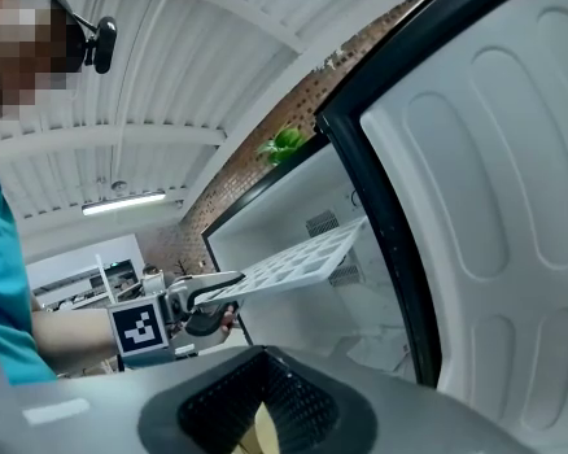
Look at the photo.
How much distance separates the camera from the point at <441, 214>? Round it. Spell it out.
Fourteen centimetres
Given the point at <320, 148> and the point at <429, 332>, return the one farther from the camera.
The point at <320, 148>
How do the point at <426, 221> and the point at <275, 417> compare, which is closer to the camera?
The point at <275, 417>
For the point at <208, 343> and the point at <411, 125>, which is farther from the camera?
The point at <208, 343>
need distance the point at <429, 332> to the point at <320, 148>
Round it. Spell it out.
Twenty-four centimetres
